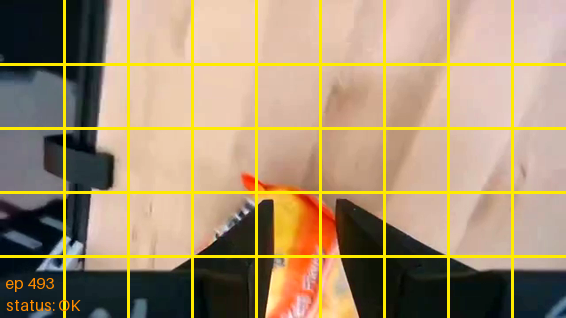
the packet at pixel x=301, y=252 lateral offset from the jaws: Left: 0.2 cm.
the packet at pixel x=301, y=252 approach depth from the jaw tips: 1.1 cm.
